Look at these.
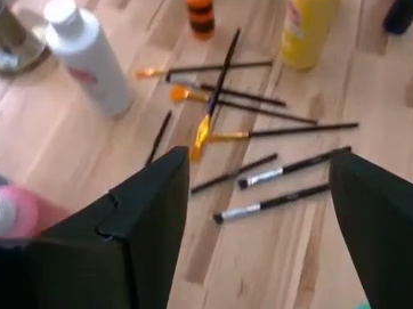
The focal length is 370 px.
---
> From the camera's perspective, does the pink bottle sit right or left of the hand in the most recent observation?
left
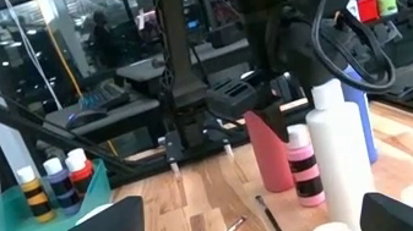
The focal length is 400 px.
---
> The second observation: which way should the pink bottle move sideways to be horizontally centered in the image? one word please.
left
